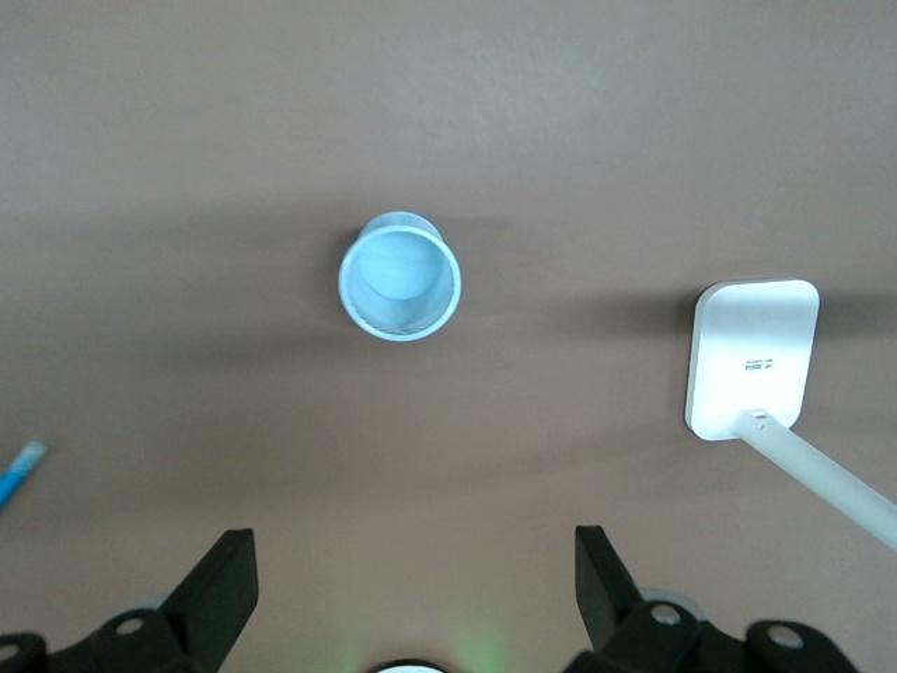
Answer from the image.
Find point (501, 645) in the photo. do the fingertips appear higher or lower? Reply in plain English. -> The fingertips are higher in the photo.
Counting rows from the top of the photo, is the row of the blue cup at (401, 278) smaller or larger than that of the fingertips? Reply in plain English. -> The row number is smaller for the blue cup at (401, 278).
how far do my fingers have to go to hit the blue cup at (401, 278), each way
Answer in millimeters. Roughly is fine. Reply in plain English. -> 32 mm left, 76 mm up and 342 mm forward, relative to the hand.
